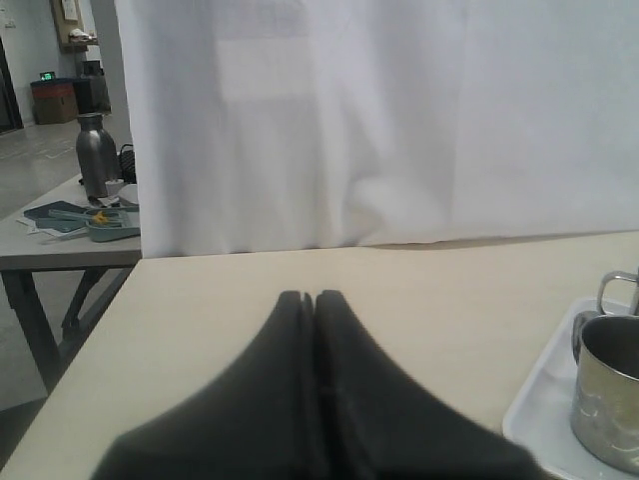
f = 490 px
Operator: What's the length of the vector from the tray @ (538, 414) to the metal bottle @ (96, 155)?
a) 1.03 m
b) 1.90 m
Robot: a
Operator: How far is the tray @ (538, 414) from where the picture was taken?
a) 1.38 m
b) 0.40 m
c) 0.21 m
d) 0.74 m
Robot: b
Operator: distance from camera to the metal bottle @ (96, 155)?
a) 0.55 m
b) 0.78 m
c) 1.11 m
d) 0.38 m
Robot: c
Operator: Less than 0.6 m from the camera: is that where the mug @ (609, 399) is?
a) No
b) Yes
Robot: b
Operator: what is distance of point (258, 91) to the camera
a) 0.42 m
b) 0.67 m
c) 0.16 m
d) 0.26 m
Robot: b
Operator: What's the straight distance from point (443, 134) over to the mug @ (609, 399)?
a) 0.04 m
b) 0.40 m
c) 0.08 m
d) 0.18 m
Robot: b
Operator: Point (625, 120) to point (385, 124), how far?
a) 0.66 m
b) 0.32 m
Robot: b
